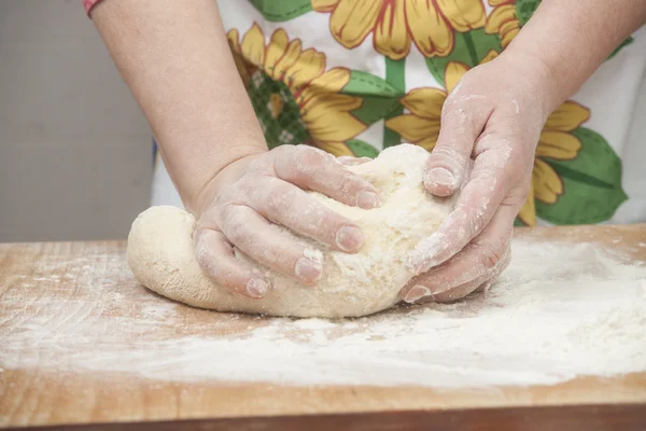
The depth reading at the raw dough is 31.2 inches.
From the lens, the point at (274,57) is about 40.1 inches away.
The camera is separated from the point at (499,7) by 38.7 inches.
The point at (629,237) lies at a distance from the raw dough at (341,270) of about 13.3 inches.
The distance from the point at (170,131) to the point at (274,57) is 5.8 inches.
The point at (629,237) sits 39.4 inches from the camera.
